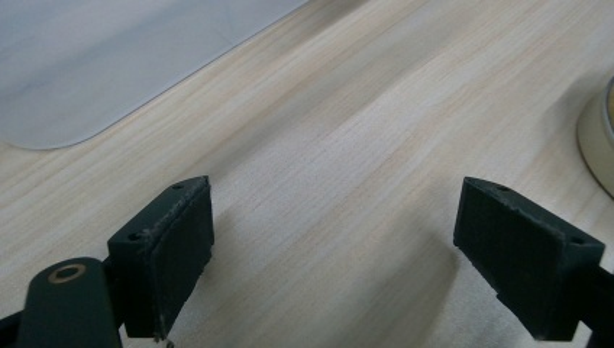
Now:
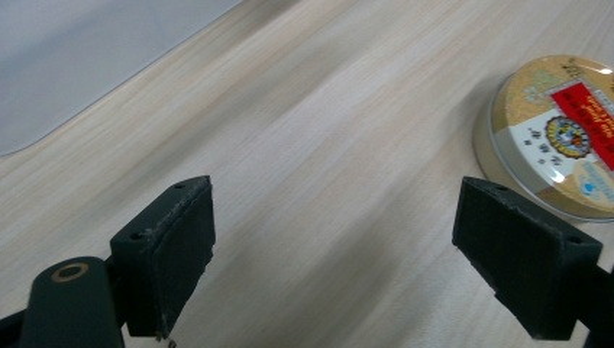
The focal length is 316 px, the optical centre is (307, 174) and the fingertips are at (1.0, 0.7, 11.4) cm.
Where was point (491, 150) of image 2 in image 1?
[610, 151]
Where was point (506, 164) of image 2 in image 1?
out of view
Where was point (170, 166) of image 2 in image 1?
[235, 162]
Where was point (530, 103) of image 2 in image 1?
out of view
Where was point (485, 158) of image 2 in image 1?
[598, 164]
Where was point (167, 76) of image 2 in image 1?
[232, 71]
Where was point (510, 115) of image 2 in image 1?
out of view
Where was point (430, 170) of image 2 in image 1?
[531, 176]
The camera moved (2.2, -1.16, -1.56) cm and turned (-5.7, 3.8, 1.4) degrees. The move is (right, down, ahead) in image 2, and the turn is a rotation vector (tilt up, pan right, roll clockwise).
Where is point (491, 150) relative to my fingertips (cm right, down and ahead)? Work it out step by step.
In image 1: (610, 151)
Lens distortion: small
Without the rotation = (610, 151) rotated by (5.7, -3.8, -1.4) degrees = (575, 114)
Disparity in x = 575 - 491 = 84 px
Pixels from centre = 575 - 307 = 268 px
Depth = (focal length · move right - pixels from centre · move ahead) / disparity = (316 · 2.2 - 268 · (-1.56)) / 84 = (695.2 - (-418.08)) / 84 = 1113.28 / 84 = 13.3 cm
Right of the camera = (x - centre x) · depth / focal length = (491 - 307) · 13.3 / 316 = 7.7 cm
Down from the camera = (y - centre y) · depth / focal length = (150 - 174) · 13.3 / 316 = -1.0 cm
From the fingertips = (right, down, depth) - fingertips = (7.7, -1.0, 13.3) - (1.0, 0.7, 11.4) = (6.7, -1.7, 1.9) cm
Is that point where the fingertips would close? no
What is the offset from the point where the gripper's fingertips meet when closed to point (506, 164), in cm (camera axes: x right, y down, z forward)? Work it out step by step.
In image 1: out of view, so can't triangulate
Estimated depth ≈ 12.3 cm
Right of the camera = (x - centre x) · depth / focal length = (506 - 307) · 12.3 / 316 = 7.7 cm
Down from the camera = (y - centre y) · depth / focal length = (164 - 174) · 12.3 / 316 = -0.4 cm
From the fingertips = (right, down, depth) - fingertips = (7.7, -0.4, 12.3) - (1.0, 0.7, 11.4) = (6.7, -1.1, 0.9) cm
Is that point where the fingertips would close? no
